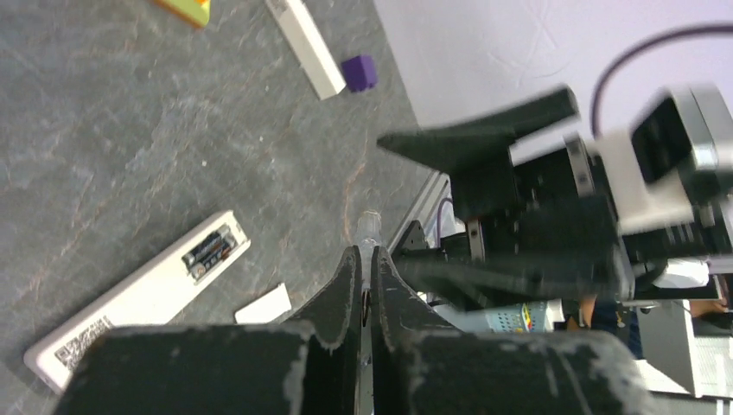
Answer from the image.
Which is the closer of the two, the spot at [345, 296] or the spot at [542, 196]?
the spot at [345, 296]
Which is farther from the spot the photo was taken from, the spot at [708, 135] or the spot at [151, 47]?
the spot at [151, 47]
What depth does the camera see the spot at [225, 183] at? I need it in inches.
13 in
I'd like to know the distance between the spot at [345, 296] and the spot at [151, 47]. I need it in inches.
11 in
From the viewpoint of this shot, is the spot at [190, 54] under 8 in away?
no
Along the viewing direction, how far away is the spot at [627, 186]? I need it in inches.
9 in
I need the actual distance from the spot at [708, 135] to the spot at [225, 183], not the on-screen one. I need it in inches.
13 in
